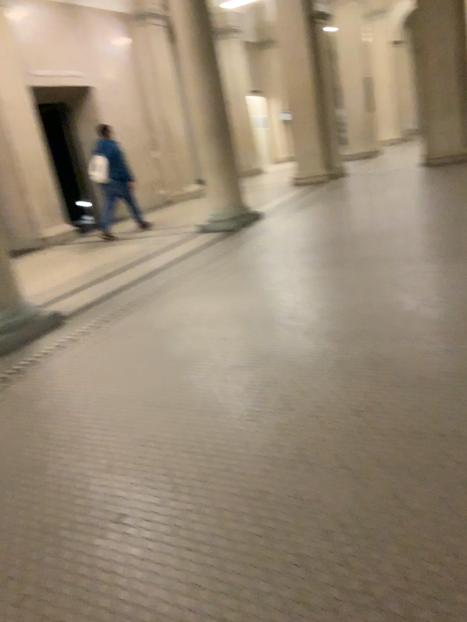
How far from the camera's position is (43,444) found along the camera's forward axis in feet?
8.03

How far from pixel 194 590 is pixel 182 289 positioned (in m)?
3.19

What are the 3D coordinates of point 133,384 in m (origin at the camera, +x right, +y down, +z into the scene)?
(-0.55, 0.45, 2.89)

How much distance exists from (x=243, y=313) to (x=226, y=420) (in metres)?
1.38

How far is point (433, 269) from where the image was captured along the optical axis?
3.79 meters

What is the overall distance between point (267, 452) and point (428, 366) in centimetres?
91

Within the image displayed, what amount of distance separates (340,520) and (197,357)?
1581 millimetres

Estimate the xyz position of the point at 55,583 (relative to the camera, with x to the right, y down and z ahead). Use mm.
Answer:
(-552, 874, 1622)

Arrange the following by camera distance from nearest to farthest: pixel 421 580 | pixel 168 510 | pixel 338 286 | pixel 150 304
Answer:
1. pixel 421 580
2. pixel 168 510
3. pixel 338 286
4. pixel 150 304

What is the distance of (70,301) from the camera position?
4695 mm

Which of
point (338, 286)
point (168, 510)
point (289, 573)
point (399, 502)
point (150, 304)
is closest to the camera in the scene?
point (289, 573)

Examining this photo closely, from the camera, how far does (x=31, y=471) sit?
7.40 ft

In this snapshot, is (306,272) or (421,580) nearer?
(421,580)

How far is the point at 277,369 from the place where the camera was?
8.99 feet

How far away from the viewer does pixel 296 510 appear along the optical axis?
68.0 inches

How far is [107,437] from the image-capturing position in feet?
7.86

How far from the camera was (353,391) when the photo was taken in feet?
7.79

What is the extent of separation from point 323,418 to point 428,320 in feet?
3.57

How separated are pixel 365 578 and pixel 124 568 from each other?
2.41ft

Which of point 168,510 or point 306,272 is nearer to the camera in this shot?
point 168,510

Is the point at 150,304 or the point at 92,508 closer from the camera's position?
the point at 92,508

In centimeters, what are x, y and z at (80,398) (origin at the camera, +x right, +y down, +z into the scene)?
(-83, 52, 284)

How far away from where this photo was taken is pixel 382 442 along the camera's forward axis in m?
1.98
